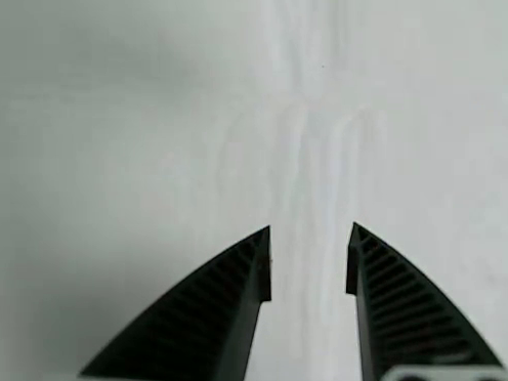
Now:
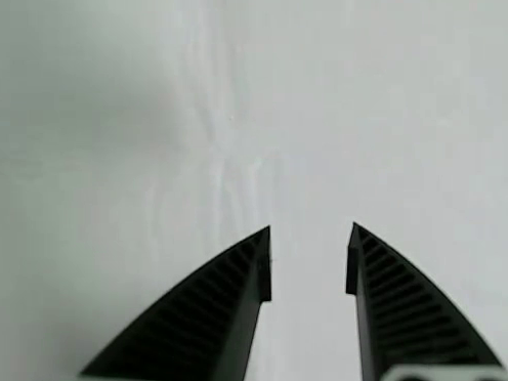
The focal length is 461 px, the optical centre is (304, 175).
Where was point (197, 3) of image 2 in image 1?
out of view
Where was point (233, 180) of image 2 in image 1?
[315, 136]
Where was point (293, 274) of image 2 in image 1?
hidden
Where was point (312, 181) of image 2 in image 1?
[407, 147]
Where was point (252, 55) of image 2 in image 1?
out of view
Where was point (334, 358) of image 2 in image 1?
hidden
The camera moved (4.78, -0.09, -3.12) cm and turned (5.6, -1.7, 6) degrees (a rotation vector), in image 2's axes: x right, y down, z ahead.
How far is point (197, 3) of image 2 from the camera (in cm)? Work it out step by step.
Match in image 1: out of view, so can't triangulate
Depth by eye ≈ 23.3 cm
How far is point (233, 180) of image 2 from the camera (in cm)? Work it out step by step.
Match in image 1: (315, 136)
Lens distortion: small
With the camera's turn undone = (315, 136) rotated by (-5.6, 1.7, -6) degrees = (327, 179)
Parallax in x = 327 - 233 = 94 px
Pixels from centre = 327 - 304 = 23 px
Depth = (focal length × move right - pixels from centre × move ahead) / parallax = (461 × 4.78 - 23 × (-3.12)) / 94 = (2203.58 - (-71.76)) / 94 = 2275.34 / 94 = 24.2 cm
